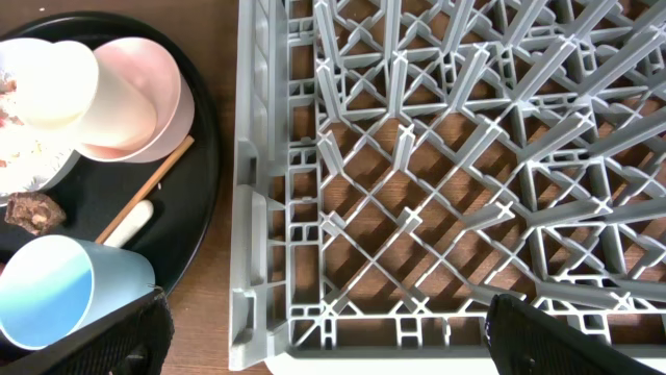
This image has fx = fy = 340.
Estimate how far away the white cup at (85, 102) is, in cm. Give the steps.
Physical size ≈ 6.5 cm
Endpoints: (57, 136), (112, 72)
Size in pixels = √((112 − 57)² + (136 − 72)²) = 84 px
Distance from the camera = focal length × physical size / size in pixels = 340 × 6.5 / 84 = 26.3 cm
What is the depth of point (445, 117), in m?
0.306
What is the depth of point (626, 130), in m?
0.231
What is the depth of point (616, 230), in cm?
25.6
